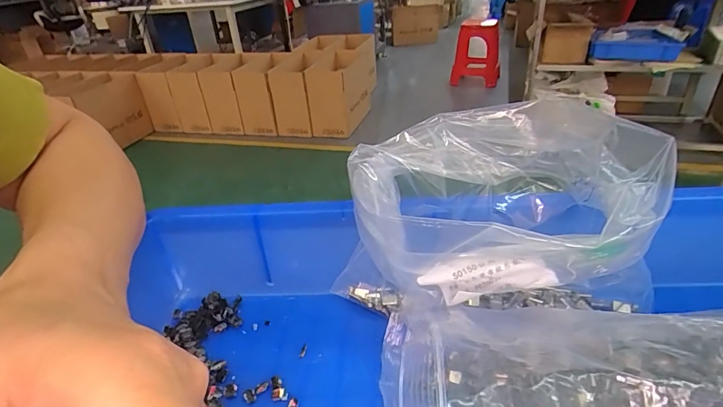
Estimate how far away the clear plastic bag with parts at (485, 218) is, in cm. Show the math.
Opposite edges: (352, 205), (671, 203)
Physical size ≈ 18.6 cm
Size in the image = √((671 - 352)² + (205 - 203)²) = 319 px
Focal length ≈ 420 px
Distance = focal length × physical size / size in the image = 420 × 18.6 / 319 = 24.5 cm
